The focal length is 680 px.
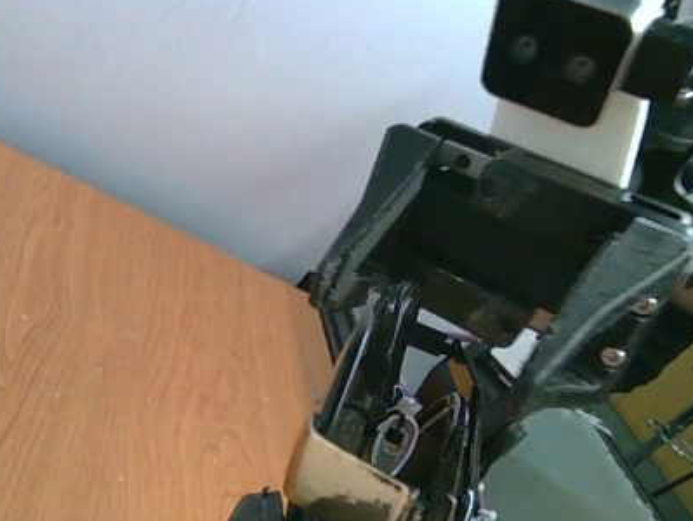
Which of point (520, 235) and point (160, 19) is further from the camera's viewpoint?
point (160, 19)

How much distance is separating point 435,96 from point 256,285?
0.292 m

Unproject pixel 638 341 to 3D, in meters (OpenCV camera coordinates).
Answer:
(0.094, 0.026, 0.228)

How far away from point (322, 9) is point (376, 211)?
1.791 feet

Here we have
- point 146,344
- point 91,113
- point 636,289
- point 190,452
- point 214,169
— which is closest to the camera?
point 636,289

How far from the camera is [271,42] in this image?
2.339 feet

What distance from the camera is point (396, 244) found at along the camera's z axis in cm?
25.7

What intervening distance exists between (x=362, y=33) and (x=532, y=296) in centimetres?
54.0

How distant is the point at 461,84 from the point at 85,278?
46.2 cm

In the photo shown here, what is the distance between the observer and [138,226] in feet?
2.283

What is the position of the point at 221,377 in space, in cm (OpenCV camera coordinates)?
(-11.0, 10.3, 58.7)

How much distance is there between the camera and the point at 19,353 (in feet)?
1.495

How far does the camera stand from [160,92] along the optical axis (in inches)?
28.04

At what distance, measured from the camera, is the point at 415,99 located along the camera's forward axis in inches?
30.73

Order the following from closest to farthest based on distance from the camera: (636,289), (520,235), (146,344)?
(636,289) < (520,235) < (146,344)

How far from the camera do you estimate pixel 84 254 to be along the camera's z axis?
1.954 ft

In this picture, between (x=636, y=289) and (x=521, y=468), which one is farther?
(x=521, y=468)

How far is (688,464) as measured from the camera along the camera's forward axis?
3100 millimetres

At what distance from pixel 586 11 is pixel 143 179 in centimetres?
62.5

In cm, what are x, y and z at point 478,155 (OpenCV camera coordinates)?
(4.6, -3.7, 25.0)

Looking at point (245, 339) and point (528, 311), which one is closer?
point (528, 311)

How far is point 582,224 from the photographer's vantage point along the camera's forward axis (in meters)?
0.232

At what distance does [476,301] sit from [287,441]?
35.9cm
